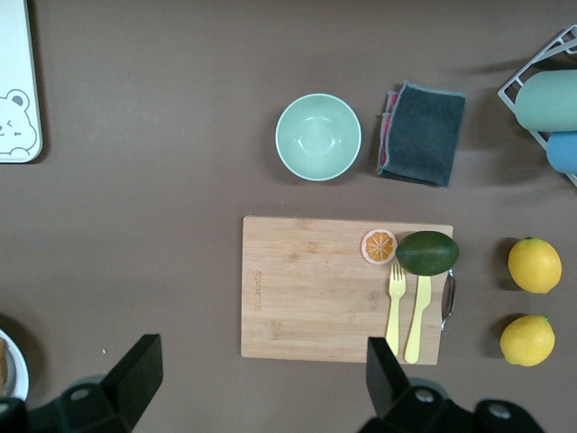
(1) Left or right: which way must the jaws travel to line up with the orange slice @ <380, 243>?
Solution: Right
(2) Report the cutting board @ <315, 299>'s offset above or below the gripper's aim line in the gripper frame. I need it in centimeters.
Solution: Down: 12.0 centimeters
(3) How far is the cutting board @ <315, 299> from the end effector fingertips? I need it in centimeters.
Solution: 41.5 centimeters
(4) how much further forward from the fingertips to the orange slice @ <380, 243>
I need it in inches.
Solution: 15.1 inches
